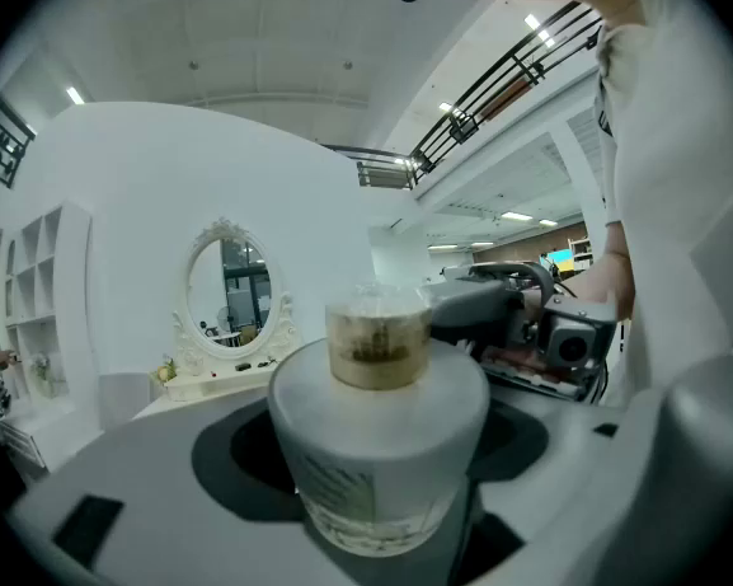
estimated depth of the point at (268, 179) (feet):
3.0
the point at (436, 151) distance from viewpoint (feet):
8.5
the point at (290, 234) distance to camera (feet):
3.1
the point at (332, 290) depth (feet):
3.3
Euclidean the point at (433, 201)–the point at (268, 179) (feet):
8.7
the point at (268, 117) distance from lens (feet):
8.4
